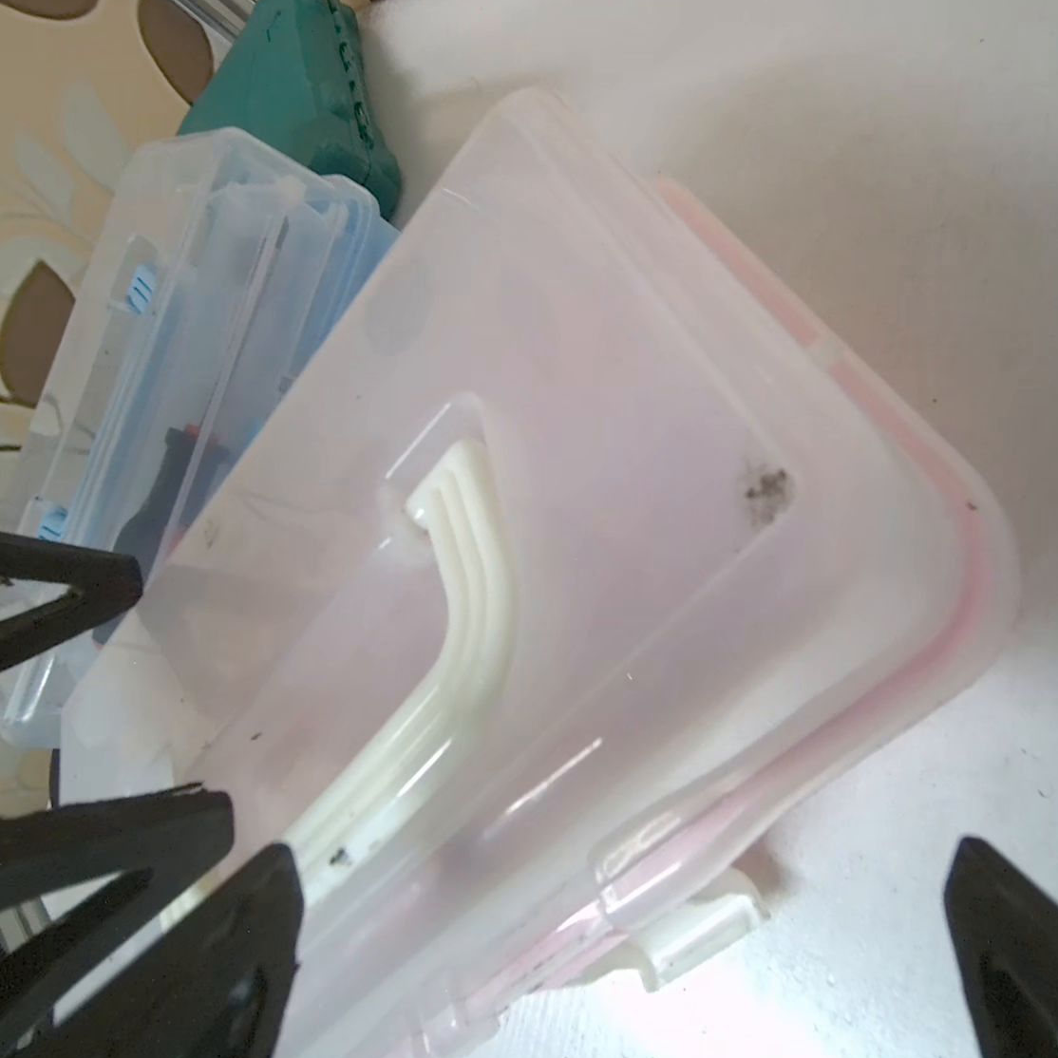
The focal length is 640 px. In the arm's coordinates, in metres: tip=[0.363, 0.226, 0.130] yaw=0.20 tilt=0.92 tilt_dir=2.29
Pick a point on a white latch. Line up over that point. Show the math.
White latch: at (699, 932)
Where the gripper would land: (824, 814)
Error right in the picture ≈ -0.041 m
Error up in the picture ≈ -0.035 m
Picture right, in the arm's axes = (cos(yaw), sin(yaw)) = (cos(0.20), sin(0.20)) = (0.980, 0.199)
Picture up, in the arm's axes = (-sin(yaw), cos(yaw)) = (-0.199, 0.980)
Move = error right · picture right + error up · picture up = -0.041 · (0.980, 0.199) + (-0.035) · (-0.199, 0.980) = (-0.033, -0.042) m
Goal = tip + move = (0.363, 0.226) + (-0.033, -0.042) = (0.330, 0.184) m
Distance to move = √((-0.033)² + (-0.042)²) = 0.053 m
Lined up before the move (within 0.02 m)? 0.053 ≥ 0.02, so no
